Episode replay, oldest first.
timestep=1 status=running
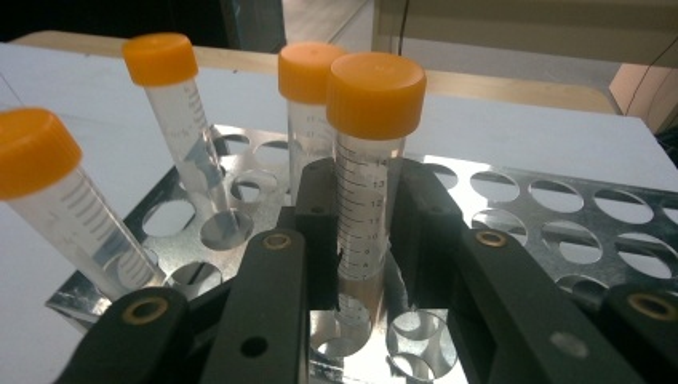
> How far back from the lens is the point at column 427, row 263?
7.7 cm
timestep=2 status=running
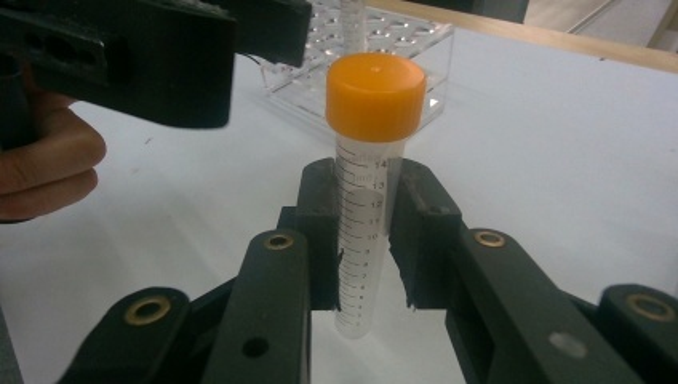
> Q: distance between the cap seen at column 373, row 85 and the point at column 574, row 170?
23.9 cm
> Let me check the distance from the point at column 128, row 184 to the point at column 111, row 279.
8.8 cm
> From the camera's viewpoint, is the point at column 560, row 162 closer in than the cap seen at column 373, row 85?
nope
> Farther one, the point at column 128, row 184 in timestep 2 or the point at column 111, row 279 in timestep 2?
the point at column 128, row 184 in timestep 2
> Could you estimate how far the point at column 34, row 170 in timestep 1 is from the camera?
7.3 cm
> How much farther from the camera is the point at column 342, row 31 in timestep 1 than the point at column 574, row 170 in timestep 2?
221.6 cm
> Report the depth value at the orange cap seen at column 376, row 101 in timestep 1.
6.0 cm
